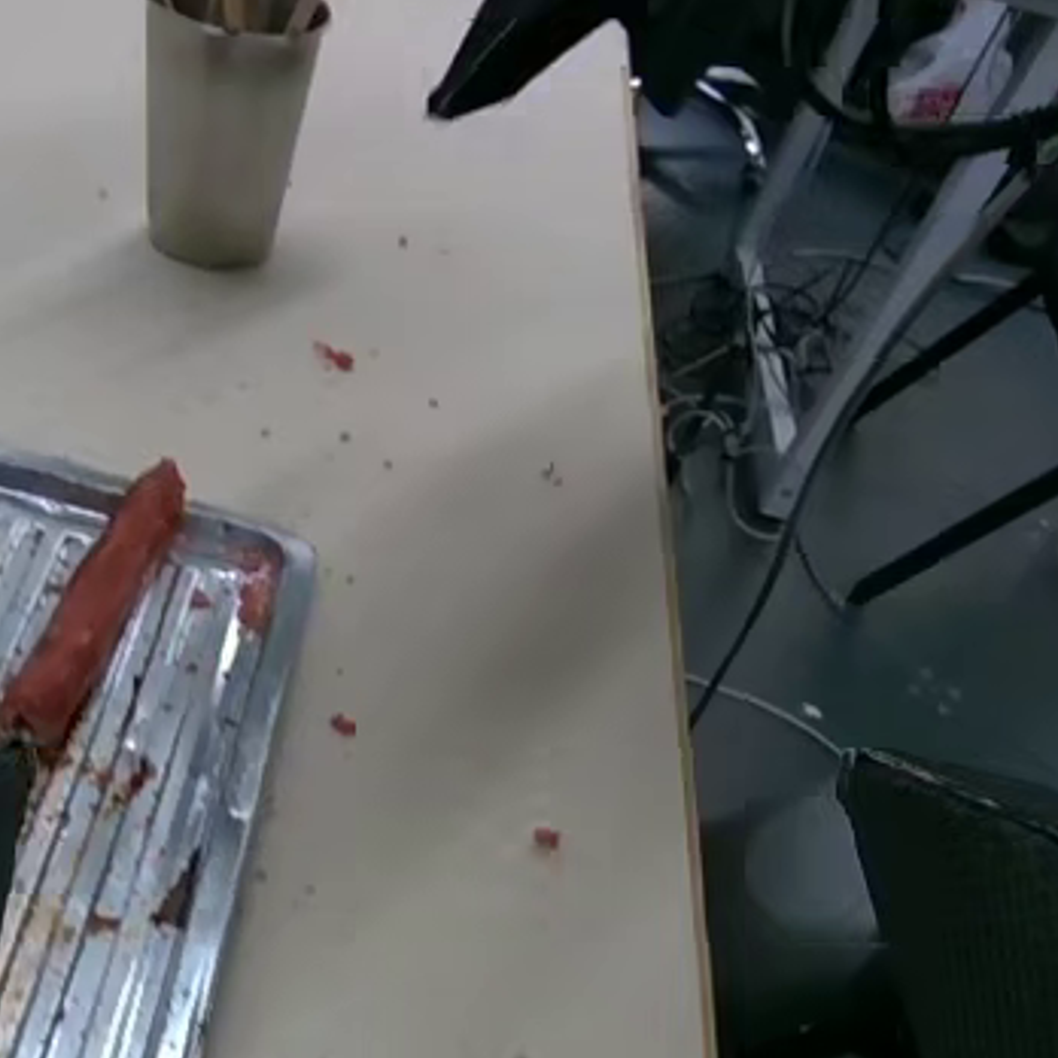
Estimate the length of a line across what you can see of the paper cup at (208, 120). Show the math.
Physical size ≈ 5.3 cm
Endpoints: (147, 120), (302, 120)
Size in pixels = 302 - 147 = 155 px
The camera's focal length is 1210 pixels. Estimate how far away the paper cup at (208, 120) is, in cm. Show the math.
Depth = focal length · physical size / size in pixels = 1210 · 5.3 / 155 = 41.4 cm
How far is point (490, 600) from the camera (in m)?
0.360
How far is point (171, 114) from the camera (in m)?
0.402
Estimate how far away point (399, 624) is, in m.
0.344
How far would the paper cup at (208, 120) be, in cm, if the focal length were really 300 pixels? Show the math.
Depth = focal length · physical size / size in pixels = 300 · 5.3 / 155 = 10.3 cm
